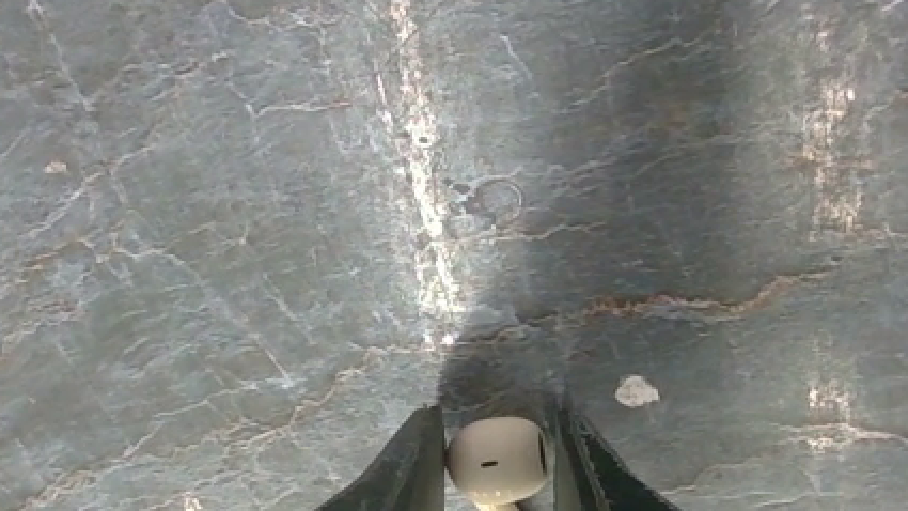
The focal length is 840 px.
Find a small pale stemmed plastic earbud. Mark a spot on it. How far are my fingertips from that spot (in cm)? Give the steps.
Where the fingertips would meet: pixel (500, 428), depth ≈ 14.9 cm
Small pale stemmed plastic earbud: pixel (498, 454), depth ≈ 14.8 cm
Forward = object depth − fingertip depth = 14.8 − 14.9 = -0.1 cm
Right of the fingertips ≈ 0.0 cm
Down from the fingertips ≈ 0.4 cm
Distance = √(forward² + right² + down²) = √((-0.1)² + 0.0² + 0.4²) = 0.4 cm
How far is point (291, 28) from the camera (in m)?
0.133
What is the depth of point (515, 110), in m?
0.131
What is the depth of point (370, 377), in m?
0.156
